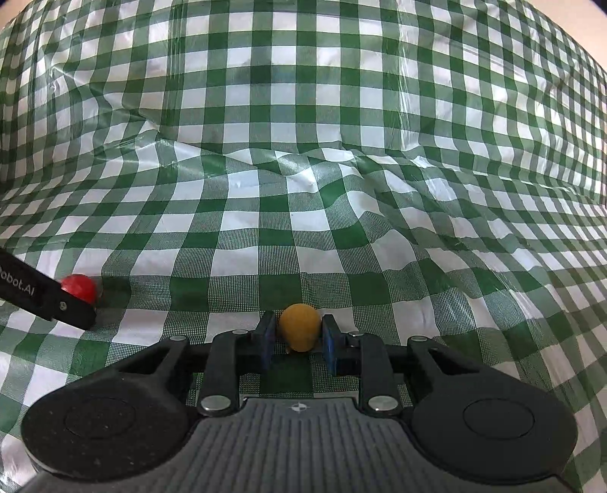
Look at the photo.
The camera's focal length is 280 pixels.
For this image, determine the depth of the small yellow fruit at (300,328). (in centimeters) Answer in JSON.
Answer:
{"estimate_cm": 12.9}
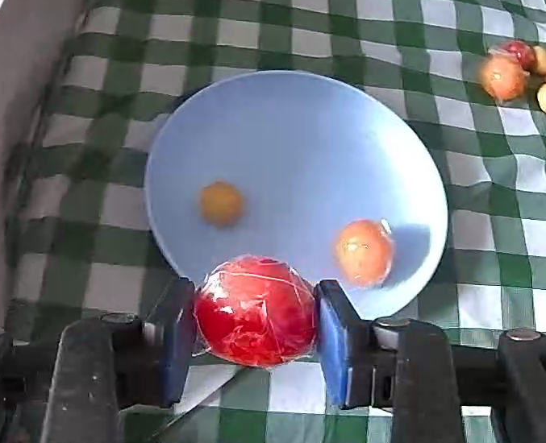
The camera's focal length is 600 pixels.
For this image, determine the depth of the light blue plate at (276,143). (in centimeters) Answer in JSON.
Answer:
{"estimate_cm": 41.3}
